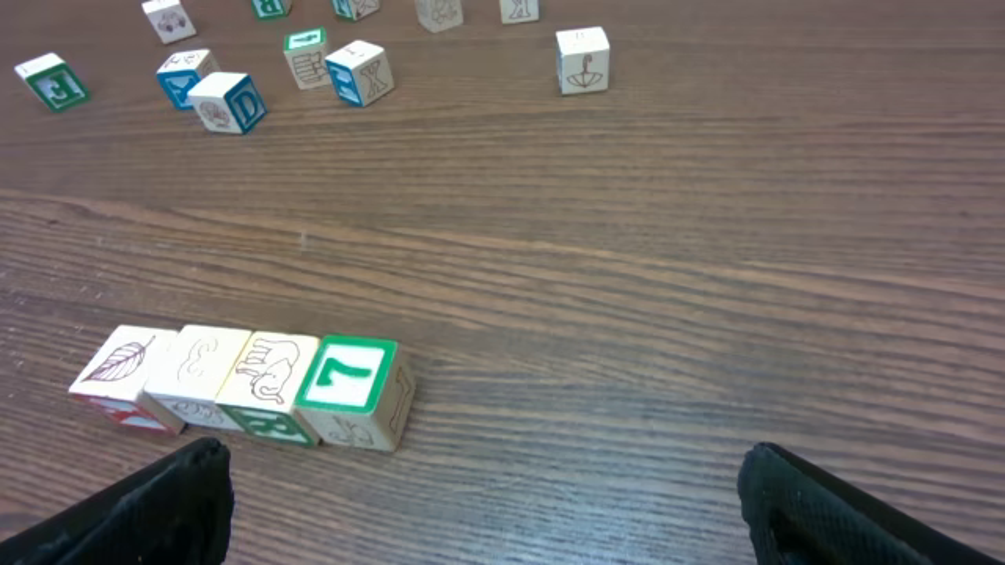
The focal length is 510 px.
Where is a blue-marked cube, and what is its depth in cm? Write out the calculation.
Position in the image: (225, 96)
Endpoints: (210, 74), (246, 131)
Span in the image = sqrt((246 - 210)^2 + (131 - 74)^2) = 67 px
True span: about 4.4 cm
Distance = focal length * true span / span in the image = 510 * 4.4 / 67 = 33.5 cm
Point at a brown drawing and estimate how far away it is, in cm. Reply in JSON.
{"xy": [123, 361], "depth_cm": 19.1}
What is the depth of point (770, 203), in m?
0.249
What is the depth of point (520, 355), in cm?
20.8
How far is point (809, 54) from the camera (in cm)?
33.5
